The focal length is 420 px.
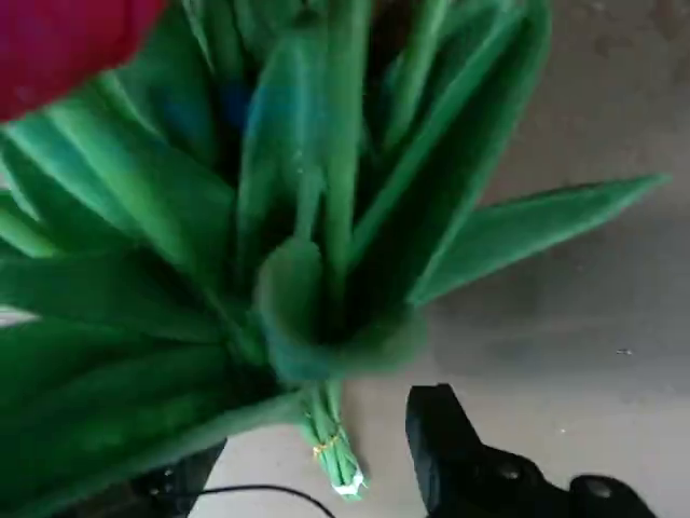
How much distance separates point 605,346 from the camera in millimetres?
148

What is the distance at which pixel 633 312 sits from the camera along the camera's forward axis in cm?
13.5

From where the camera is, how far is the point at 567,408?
17.5cm

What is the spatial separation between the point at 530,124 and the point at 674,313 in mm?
84

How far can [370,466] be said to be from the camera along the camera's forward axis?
0.823 ft

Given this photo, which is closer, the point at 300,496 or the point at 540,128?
the point at 540,128

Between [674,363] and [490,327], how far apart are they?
6.5cm

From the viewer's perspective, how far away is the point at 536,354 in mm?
157

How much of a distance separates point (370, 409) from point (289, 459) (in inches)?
3.76

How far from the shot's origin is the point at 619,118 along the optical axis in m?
0.10

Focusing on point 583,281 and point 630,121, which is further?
point 583,281

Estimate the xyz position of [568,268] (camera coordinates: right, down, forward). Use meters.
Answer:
(0.068, 0.001, 0.128)

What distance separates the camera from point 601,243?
0.12 metres

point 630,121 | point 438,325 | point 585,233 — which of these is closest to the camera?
point 630,121

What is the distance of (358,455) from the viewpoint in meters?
0.24

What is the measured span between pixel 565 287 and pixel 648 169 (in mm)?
44

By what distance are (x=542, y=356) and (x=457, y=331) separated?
0.111 ft

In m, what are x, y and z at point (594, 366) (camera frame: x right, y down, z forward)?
(0.092, 0.039, 0.155)

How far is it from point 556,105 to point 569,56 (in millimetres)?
11

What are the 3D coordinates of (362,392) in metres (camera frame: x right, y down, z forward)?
(0.007, 0.061, 0.197)

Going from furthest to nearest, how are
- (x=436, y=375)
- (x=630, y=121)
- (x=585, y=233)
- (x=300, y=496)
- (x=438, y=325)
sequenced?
(x=300, y=496), (x=436, y=375), (x=438, y=325), (x=585, y=233), (x=630, y=121)

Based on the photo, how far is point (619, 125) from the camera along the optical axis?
99 mm

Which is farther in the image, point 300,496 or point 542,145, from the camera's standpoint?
point 300,496
